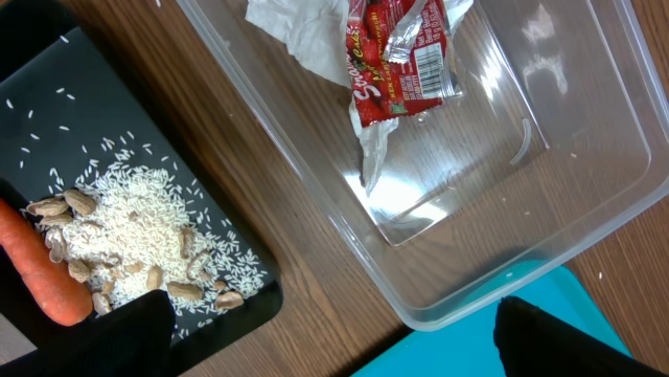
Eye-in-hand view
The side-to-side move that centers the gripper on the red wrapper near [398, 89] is 1.6 inches to the right.
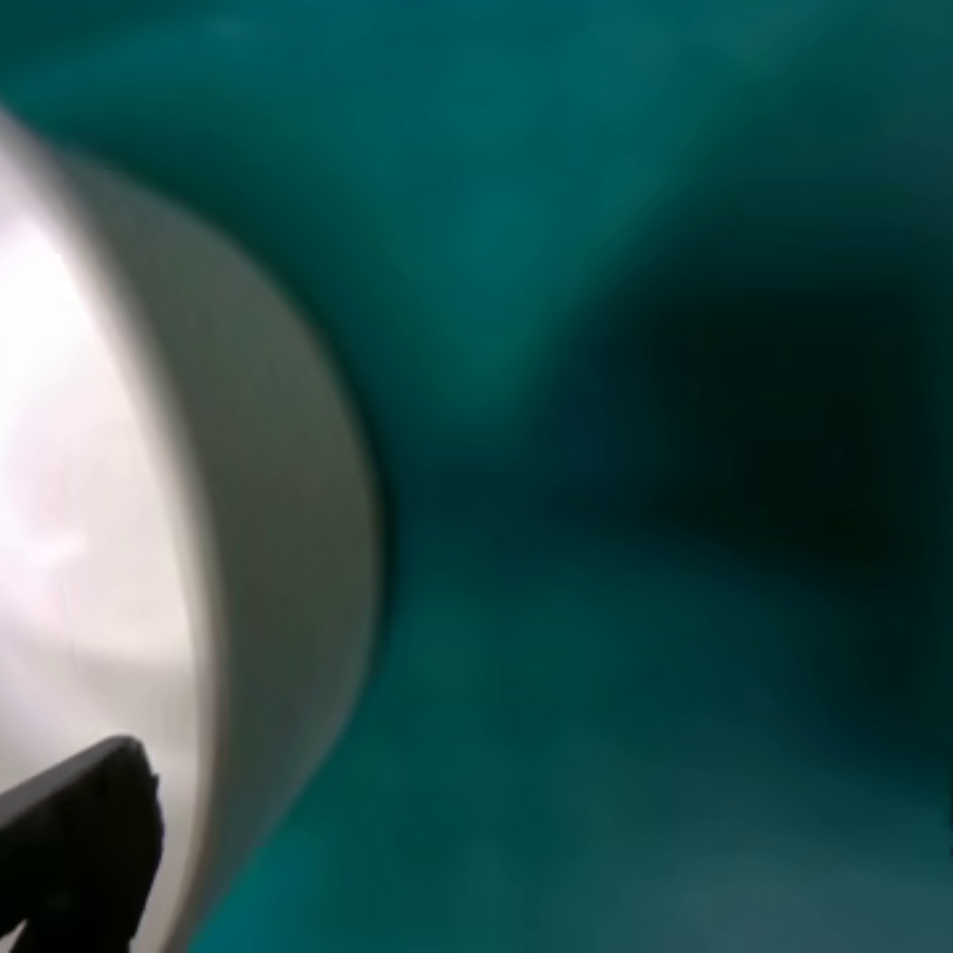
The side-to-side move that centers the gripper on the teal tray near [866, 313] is 1.4 inches to the right.
